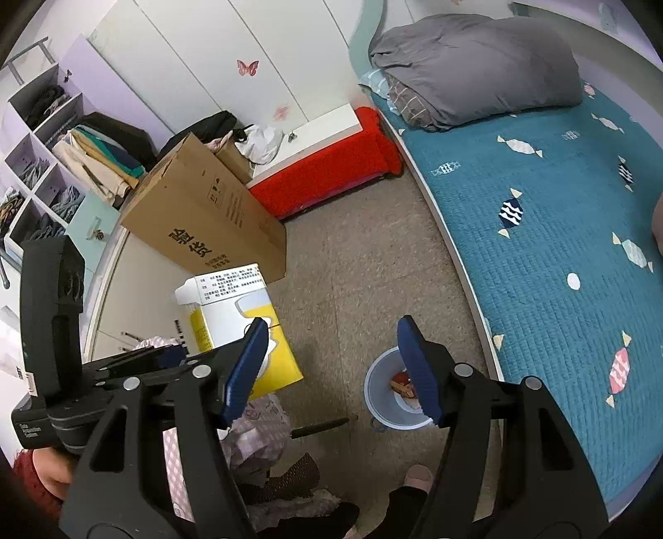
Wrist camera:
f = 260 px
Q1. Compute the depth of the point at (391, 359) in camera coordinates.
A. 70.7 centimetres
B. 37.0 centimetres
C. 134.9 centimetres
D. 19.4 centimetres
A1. A

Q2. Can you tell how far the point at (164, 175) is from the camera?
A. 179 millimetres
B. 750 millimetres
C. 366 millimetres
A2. B

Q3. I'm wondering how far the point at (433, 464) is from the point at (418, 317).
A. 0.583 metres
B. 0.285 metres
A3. A

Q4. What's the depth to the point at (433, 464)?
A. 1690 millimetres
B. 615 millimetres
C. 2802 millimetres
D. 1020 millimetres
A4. B

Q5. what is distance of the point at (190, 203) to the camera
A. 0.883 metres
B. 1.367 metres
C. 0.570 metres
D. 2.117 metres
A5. A

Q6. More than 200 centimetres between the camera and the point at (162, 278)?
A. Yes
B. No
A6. B

